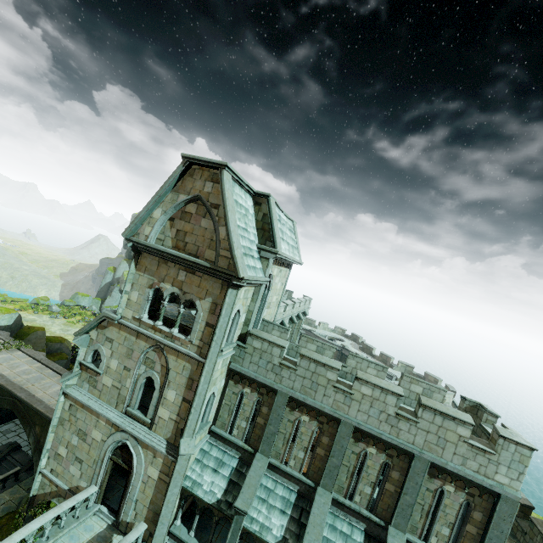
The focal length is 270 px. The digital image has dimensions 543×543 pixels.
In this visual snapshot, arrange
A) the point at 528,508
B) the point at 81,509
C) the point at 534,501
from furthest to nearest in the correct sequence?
the point at 534,501 → the point at 528,508 → the point at 81,509

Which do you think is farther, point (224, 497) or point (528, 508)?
point (528, 508)

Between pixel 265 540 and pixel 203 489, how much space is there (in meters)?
3.53

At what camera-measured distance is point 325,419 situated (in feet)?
42.7

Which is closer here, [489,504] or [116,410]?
[489,504]

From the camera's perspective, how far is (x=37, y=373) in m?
21.8

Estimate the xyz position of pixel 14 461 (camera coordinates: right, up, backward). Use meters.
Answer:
(-18.26, -13.55, -19.31)

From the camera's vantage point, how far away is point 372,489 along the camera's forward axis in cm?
1223

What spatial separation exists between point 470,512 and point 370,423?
4855 millimetres

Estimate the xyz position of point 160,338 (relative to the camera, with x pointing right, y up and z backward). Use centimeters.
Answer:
(-530, -319, -1301)

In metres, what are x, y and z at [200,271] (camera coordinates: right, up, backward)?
(-3.25, 0.02, -12.46)

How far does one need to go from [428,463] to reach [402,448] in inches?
42.4

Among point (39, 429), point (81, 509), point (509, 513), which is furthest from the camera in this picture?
point (39, 429)

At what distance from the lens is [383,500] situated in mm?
12070

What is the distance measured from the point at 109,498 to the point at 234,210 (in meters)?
15.9

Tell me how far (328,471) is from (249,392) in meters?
5.06

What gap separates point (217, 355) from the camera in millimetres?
12234

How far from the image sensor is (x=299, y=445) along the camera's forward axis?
1329 cm

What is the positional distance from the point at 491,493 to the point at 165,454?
13662mm

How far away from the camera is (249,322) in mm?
14570

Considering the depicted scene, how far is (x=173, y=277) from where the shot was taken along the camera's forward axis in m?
13.1

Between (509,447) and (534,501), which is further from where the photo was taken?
(534,501)

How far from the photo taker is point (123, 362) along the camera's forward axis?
44.7 ft
